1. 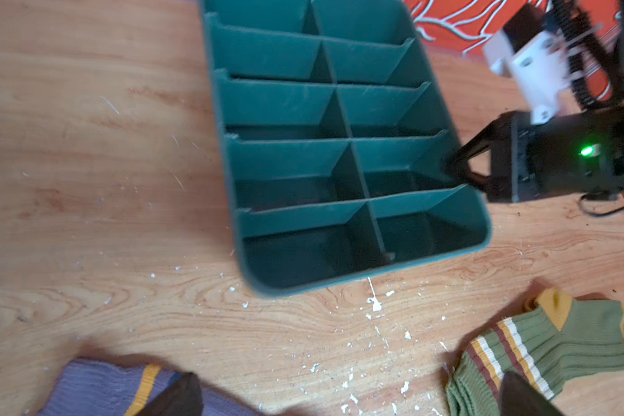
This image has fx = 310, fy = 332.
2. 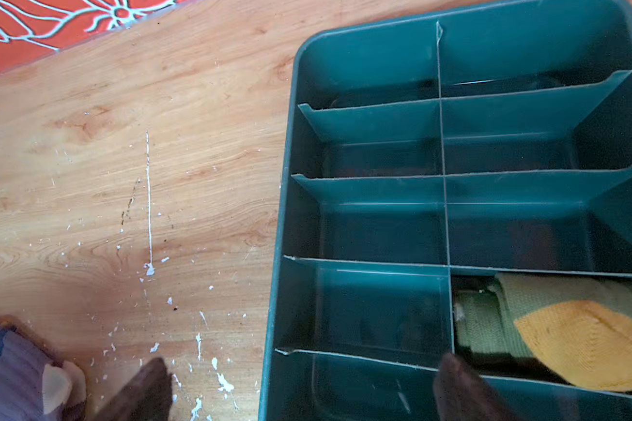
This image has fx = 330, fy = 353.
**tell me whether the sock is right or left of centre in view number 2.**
Left.

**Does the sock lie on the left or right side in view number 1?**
Right.

